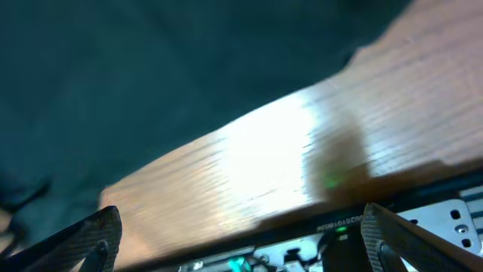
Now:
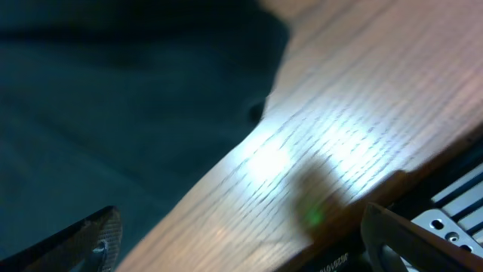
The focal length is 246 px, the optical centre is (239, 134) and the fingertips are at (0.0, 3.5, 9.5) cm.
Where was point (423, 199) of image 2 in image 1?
[451, 190]
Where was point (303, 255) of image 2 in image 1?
[313, 208]
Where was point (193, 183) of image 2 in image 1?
[247, 111]
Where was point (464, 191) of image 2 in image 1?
out of view
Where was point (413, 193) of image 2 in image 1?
[442, 184]
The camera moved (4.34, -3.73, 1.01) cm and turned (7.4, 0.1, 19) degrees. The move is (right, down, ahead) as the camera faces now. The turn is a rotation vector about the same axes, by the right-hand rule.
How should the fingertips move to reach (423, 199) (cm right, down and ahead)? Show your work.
Same point in image 1: (451, 190)
Lens distortion: small
With the camera's turn undone = (451, 190) rotated by (-7.4, -0.1, -19) degrees = (466, 149)
Shift in y = 149 - 199 = -50 px
Pixels from centre = 149 - 134 = 15 px
Depth = (focal length × move down - pixels from centre × move ahead) / shift = (246 × (-3.73) - 15 × 1.01) / (-50) = (-917.58 - 15.15) / (-50) = -932.73 / (-50) = 18.7 cm
Right of the camera ≈ 14.2 cm
Down from the camera ≈ 5.0 cm
From the fingertips = (right, down, depth) - fingertips = (14.2, 5.0, 18.7) - (0.0, 3.5, 9.5) = (14.2, 1.5, 9.2) cm
Between the fingers? no
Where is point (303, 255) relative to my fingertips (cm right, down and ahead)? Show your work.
Same point in image 1: (313, 208)
Lens distortion: small
With the camera's turn undone = (313, 208) rotated by (-7.4, -0.1, -19) degrees = (342, 214)
Shift in y = 214 - 255 = -41 px
Pixels from centre = 214 - 134 = 80 px
Depth = (focal length × move down - pixels from centre × move ahead) / shift = (246 × (-3.73) - 80 × 1.01) / (-41) = (-917.58 - 80.8) / (-41) = -998.38 / (-41) = 24.4 cm
Right of the camera = (x - centre x) × depth / focal length = (303 - 239) × 24.4 / 246 = 6.3 cm
Down from the camera = (y - centre y) × depth / focal length = (255 - 134) × 24.4 / 246 = 12.0 cm
From the fingertips = (right, down, depth) - fingertips = (6.3, 12.0, 24.4) - (0.0, 3.5, 9.5) = (6.3, 8.5, 14.9) cm
Between the fingers? no
